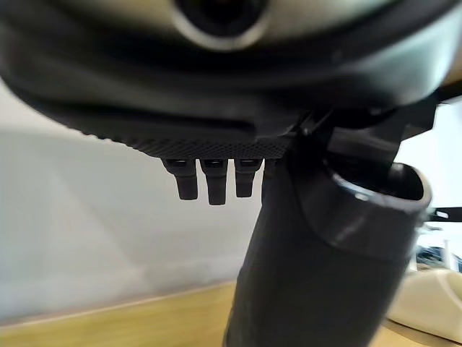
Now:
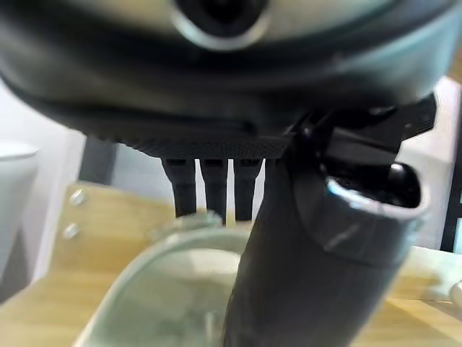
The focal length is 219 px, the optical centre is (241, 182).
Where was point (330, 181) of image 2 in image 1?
moved
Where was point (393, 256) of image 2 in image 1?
on the gripper
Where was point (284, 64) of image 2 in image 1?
on the gripper
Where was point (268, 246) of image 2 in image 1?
on the gripper
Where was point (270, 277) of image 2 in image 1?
on the gripper
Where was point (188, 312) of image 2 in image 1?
out of view
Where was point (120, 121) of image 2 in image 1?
on the gripper
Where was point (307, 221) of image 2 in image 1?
on the gripper
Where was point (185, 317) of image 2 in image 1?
out of view
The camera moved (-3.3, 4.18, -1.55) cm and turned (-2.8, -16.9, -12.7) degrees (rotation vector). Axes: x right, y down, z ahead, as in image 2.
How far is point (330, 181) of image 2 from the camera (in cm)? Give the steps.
Match in image 1: it moved, so can't triangulate
Estimated depth ~ 5.7 cm
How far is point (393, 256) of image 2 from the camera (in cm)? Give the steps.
Match in image 1: it moves with the camera, so can't triangulate
Estimated depth ~ 6.3 cm
